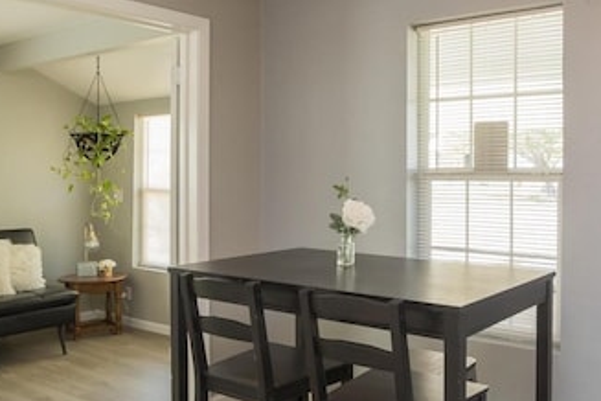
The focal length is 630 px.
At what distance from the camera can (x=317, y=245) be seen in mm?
3595

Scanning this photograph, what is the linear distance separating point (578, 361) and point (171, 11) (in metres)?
2.60

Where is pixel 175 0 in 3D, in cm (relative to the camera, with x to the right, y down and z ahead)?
(-65, -106, 334)

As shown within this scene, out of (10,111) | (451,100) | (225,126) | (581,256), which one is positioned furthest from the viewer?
(10,111)

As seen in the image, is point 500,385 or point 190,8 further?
point 190,8

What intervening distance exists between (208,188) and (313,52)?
969mm

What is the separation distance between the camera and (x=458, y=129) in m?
3.06

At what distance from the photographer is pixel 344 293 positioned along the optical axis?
1.94 m

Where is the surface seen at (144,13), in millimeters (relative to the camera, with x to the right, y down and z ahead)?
(-777, -945, 3197)

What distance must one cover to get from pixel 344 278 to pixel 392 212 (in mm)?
1092

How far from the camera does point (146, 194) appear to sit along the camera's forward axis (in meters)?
5.81

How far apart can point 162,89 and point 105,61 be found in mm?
494

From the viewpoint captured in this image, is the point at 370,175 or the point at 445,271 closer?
the point at 445,271

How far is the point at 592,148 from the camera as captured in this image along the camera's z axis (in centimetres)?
254

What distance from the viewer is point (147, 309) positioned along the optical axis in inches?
227

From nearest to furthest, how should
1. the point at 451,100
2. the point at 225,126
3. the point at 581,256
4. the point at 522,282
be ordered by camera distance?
the point at 522,282
the point at 581,256
the point at 451,100
the point at 225,126

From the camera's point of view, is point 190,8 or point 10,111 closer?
point 190,8

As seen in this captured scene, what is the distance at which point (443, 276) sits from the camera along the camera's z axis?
223 centimetres

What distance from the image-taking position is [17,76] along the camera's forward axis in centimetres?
576

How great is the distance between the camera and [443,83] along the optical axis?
122 inches

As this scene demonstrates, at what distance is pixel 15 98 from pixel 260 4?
2988 millimetres

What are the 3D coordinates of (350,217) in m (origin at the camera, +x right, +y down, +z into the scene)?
(0.20, 0.07, 2.49)

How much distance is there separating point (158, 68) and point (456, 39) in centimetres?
283
